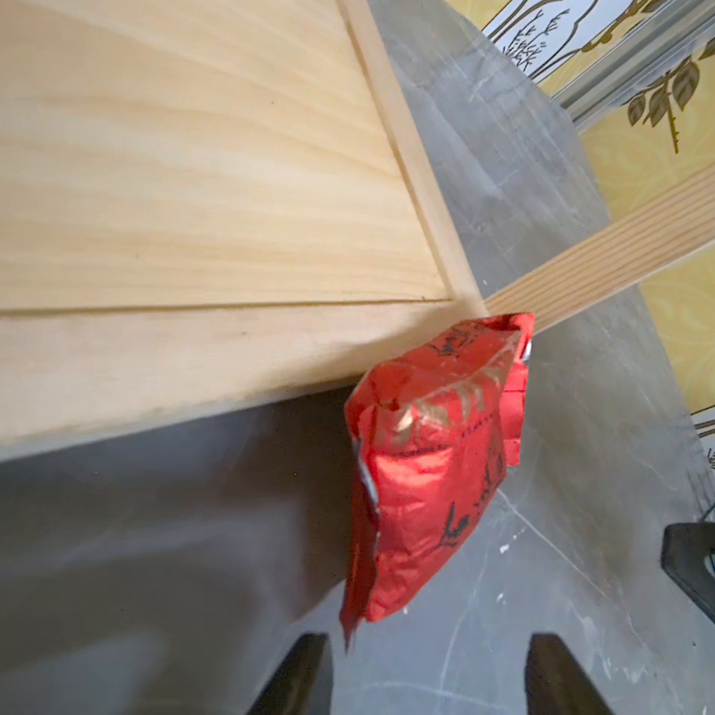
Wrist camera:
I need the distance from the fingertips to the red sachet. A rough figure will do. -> 2 inches
